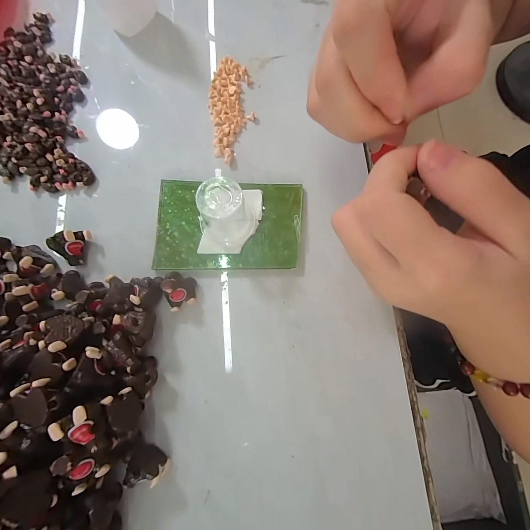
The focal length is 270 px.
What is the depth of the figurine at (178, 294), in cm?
17.7
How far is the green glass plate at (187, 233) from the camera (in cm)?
19.4
